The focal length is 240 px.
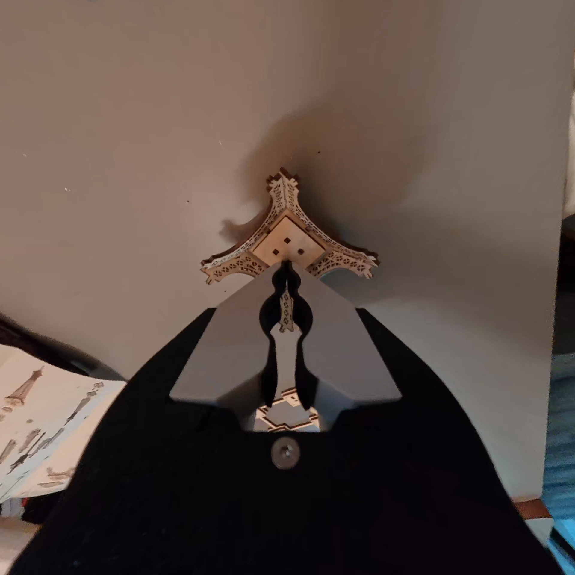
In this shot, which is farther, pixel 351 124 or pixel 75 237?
pixel 75 237

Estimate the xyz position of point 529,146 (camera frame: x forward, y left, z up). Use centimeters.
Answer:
(12.3, -12.3, 7.2)

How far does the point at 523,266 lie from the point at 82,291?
0.314 meters

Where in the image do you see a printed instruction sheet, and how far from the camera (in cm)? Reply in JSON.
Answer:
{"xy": [34, 414], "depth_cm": 20.5}

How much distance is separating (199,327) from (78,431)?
0.878 ft

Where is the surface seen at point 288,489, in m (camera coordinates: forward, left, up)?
(0.045, 0.000, -0.038)

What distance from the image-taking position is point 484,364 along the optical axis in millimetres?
225

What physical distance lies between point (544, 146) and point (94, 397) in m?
0.377

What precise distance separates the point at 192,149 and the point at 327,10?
0.082m

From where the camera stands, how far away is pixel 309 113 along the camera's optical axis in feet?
0.381

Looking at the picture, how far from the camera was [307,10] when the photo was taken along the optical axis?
97 mm

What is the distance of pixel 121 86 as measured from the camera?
111 millimetres

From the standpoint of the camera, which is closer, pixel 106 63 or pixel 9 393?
pixel 106 63

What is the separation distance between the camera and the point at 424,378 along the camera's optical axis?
0.229ft

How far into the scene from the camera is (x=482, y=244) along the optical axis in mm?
155

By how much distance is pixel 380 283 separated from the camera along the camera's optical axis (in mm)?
174

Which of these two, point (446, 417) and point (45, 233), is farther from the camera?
point (45, 233)

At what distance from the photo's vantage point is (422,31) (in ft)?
0.327
